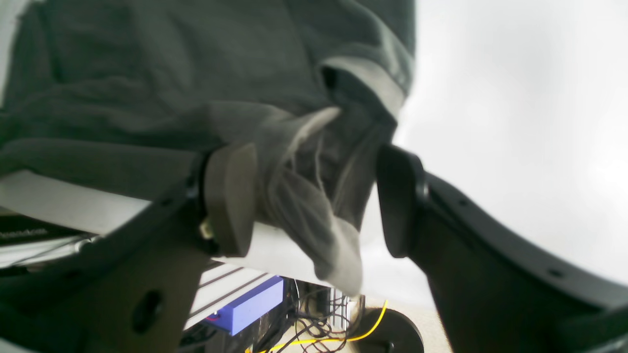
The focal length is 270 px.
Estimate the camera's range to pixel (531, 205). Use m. ~0.170 meters
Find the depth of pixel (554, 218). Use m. ~0.165 meters
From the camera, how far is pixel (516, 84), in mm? ~177 millimeters
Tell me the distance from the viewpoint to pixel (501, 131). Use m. ~0.178 meters
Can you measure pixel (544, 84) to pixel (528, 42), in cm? ~3.1 centimeters
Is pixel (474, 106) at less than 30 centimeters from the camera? yes
